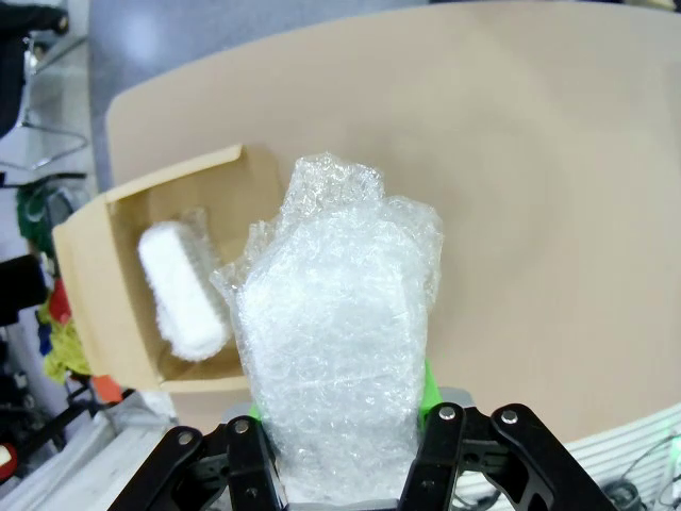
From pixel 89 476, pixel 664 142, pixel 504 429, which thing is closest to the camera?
pixel 504 429

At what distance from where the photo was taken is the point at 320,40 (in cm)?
39.9

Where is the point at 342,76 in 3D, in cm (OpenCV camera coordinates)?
(-0.2, -21.1, 40.4)

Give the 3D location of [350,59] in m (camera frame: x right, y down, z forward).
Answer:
(0.008, -0.231, 0.400)

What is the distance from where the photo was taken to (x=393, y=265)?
100 mm

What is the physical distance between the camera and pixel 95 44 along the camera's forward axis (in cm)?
133.3

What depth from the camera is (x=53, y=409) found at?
1710 millimetres

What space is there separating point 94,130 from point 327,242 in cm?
179.8

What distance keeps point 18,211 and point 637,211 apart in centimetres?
201.6

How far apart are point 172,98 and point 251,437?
1.526 feet

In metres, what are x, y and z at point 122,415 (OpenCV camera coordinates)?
(-1.098, 0.765, 1.601)

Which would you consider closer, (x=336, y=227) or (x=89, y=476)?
(x=336, y=227)

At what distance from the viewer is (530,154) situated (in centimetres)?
39.3

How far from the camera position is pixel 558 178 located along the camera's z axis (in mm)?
393

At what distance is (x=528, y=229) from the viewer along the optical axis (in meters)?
0.408

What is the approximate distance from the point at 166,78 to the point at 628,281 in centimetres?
65.2

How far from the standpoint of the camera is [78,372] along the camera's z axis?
1.318 meters

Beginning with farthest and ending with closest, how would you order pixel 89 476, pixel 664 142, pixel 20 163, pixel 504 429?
pixel 20 163 → pixel 89 476 → pixel 664 142 → pixel 504 429

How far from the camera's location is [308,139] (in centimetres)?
42.3

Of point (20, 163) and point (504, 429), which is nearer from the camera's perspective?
point (504, 429)

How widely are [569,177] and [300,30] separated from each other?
36.0 cm

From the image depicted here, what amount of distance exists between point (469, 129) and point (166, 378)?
452mm

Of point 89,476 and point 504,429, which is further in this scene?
point 89,476
